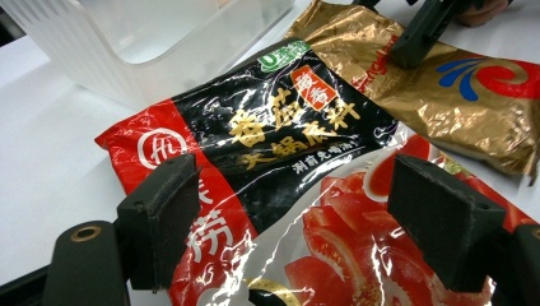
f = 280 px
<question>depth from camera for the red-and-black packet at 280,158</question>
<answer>about 0.141 metres</answer>
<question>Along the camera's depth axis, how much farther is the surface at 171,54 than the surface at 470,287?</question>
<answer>about 0.110 metres</answer>
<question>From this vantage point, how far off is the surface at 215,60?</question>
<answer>about 0.220 metres</answer>
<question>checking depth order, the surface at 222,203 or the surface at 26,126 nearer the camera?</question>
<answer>the surface at 222,203</answer>
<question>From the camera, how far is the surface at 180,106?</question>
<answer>about 0.165 metres</answer>
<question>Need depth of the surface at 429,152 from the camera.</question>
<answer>about 0.135 metres</answer>
